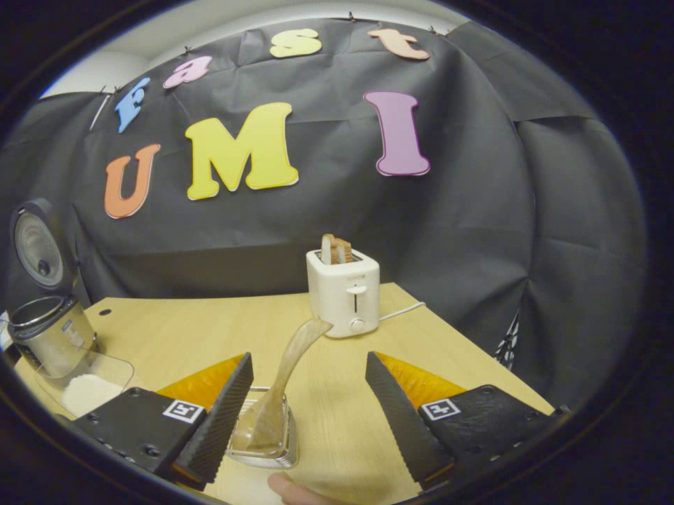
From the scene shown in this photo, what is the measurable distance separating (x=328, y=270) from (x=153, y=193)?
0.679 metres

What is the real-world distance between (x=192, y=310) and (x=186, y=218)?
0.326 meters

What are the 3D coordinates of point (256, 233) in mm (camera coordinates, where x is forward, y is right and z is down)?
(623, -223, -66)

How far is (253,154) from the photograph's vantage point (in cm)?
58.3

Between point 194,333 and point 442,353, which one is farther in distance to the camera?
point 194,333

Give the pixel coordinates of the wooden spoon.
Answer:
[279,382]

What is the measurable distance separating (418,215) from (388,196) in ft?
0.371

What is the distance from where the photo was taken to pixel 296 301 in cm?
65.0

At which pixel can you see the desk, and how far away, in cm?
(195, 337), 42.6 cm

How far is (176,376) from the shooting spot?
280mm

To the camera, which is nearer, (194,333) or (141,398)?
(141,398)

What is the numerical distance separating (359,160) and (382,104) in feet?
0.763

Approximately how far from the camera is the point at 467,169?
60.1 centimetres

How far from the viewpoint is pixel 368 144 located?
0.577m

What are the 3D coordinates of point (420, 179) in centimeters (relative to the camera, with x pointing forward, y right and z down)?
(61.8, 24.7, -24.5)

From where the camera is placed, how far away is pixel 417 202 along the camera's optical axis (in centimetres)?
64.2

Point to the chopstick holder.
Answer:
(287,452)

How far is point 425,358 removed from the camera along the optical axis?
36.0 centimetres

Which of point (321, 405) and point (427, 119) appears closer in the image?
point (321, 405)

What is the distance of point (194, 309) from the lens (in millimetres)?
577
